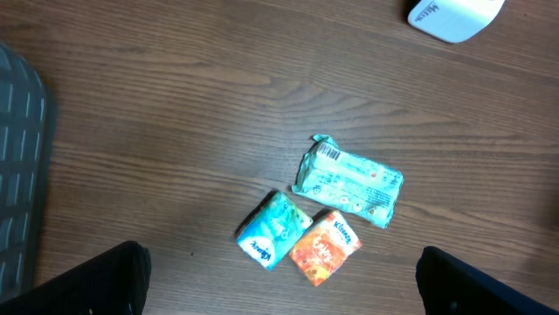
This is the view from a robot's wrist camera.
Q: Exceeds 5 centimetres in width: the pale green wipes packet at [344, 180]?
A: Yes.
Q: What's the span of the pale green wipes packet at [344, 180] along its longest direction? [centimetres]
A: 11.9
